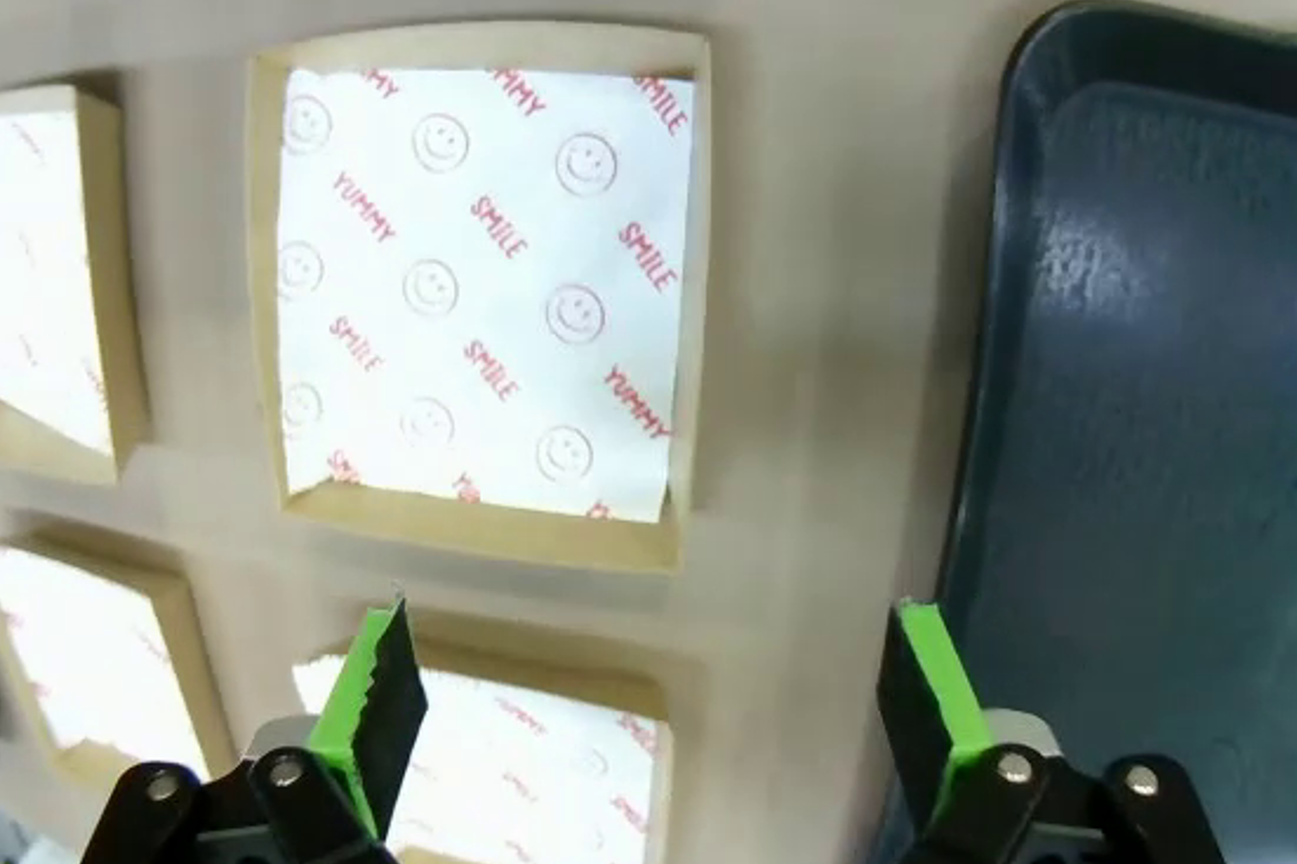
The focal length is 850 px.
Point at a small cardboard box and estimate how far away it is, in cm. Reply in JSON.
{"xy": [566, 48], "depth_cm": 22.0}
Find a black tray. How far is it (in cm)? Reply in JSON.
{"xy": [1161, 585], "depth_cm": 23.5}
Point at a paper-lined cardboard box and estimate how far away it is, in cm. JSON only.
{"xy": [455, 514], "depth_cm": 26.8}
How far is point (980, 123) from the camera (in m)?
0.210
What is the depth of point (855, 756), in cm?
28.2
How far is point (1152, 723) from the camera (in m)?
0.251
